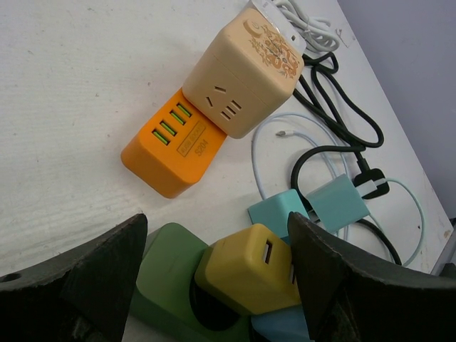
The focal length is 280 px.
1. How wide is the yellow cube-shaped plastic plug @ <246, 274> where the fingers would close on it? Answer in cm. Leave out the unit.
5
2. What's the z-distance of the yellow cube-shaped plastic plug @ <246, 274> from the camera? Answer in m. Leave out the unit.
0.12
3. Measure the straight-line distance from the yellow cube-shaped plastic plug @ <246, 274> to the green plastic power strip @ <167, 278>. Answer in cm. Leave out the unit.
5
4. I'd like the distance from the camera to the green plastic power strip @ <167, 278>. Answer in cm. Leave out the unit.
14
